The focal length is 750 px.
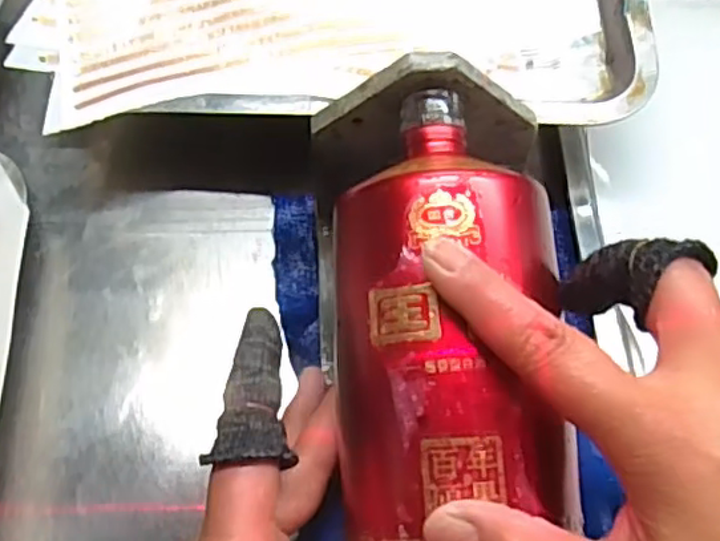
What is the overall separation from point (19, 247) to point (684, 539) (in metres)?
0.30

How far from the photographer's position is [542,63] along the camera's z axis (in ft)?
1.26

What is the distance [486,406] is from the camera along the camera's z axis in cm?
23.5

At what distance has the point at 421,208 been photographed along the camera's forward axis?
0.816ft

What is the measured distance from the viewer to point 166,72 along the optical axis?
37.8 cm

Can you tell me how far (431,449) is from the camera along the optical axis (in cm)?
23.3

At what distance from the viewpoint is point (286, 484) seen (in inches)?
10.60

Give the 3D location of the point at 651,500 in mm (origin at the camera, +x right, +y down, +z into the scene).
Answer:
(78, 61, 205)

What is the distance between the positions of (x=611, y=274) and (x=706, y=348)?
4.2cm

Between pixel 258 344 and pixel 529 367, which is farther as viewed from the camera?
pixel 258 344

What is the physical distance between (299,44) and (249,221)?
0.10 m

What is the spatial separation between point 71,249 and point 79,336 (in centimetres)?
4.9

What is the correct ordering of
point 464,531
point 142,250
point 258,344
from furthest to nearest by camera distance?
point 142,250 > point 258,344 > point 464,531

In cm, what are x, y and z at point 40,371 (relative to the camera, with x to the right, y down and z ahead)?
(-15.7, 4.9, 37.1)

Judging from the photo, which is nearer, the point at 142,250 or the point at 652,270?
the point at 652,270

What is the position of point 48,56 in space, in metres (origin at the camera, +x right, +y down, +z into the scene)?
(-0.157, -0.108, 0.371)

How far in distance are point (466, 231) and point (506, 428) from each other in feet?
0.21

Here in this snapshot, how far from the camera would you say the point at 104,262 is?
390mm

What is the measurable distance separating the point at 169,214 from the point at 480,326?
0.739ft

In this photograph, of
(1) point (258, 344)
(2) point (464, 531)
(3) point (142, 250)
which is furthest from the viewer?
(3) point (142, 250)

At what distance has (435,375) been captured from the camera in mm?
237

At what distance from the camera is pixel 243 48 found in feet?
1.27

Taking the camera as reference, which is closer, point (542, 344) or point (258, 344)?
point (542, 344)
